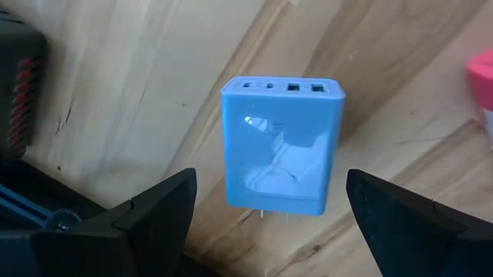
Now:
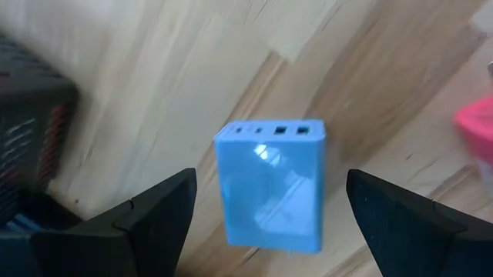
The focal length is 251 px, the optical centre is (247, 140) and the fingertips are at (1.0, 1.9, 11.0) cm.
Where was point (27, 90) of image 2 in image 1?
out of view
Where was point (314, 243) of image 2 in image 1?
[318, 206]
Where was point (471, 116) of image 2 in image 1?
[486, 63]
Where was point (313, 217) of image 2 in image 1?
[321, 179]
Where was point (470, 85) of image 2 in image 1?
[487, 30]
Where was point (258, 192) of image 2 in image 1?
[263, 152]
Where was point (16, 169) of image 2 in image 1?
out of view
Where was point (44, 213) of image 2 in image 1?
[23, 181]
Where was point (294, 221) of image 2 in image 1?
[299, 182]
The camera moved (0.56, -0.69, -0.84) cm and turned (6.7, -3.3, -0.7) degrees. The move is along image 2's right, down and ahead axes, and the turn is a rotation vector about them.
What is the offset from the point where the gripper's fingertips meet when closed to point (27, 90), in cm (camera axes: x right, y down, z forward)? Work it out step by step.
Match in image 1: out of view, so can't triangulate
Estimated depth ≈ 11.9 cm
Right of the camera ≈ -10.6 cm
Down from the camera ≈ -2.4 cm
Offset = (right, down, depth) − fingertips = (-10.6, -2.4, 11.9) − (1.0, 1.9, 11.0) = (-11.6, -4.3, 0.9) cm
Between the fingers? no
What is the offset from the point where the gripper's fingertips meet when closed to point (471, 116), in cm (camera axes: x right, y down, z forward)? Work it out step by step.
Match in image 1: (486, 63)
Lens distortion: small
With the camera's turn undone = (486, 63) rotated by (-6.7, 3.3, 0.7) degrees = (508, 94)
Shift in x = 508 − 471 = 37 px
Pixels from centre = 508 − 247 = 261 px
Depth = (focal length × move right − pixels from centre × move ahead) ÷ shift = (251 × 0.56 − 261 × (-0.84)) ÷ 37 = (140.56 − (-219.24)) ÷ 37 = 359.8 ÷ 37 = 9.7 cm
Right of the camera = (x − centre x) × depth ÷ focal length = (471 − 247) × 9.7 ÷ 251 = 8.7 cm
Down from the camera = (y − centre y) × depth ÷ focal length = (116 − 140) × 9.7 ÷ 251 = -0.9 cm
Offset = (right, down, depth) − fingertips = (8.7, -0.9, 9.7) − (1.0, 1.9, 11.0) = (7.7, -2.8, -1.3) cm
Between the fingers? no
